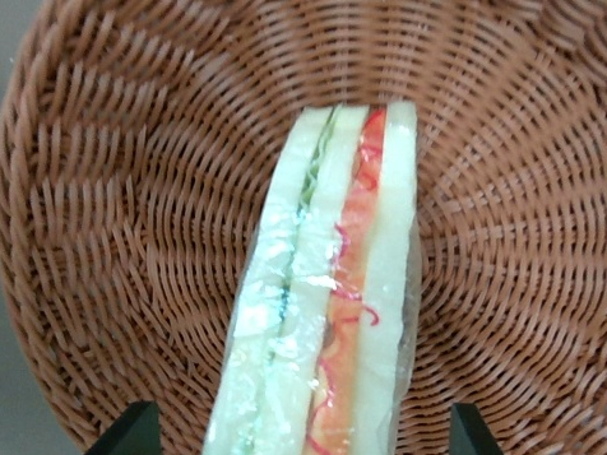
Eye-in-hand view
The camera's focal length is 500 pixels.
Q: Distance from the spot at (527, 454) to the sandwich at (328, 320)? Reply in plain English.
A: I'd say 14.6 cm.
Q: The spot at (47, 247) is how far from the spot at (420, 172)? Reply in plain English.
A: I'd say 15.9 cm.
Q: does the sandwich at (328, 320) sit closer to the lens than the spot at (527, 454) does
A: Yes.
Q: If you measured from the camera, would the spot at (60, 449) or the spot at (47, 247) be closer? Reply in plain English.
A: It looks like the spot at (47, 247) is nearer.
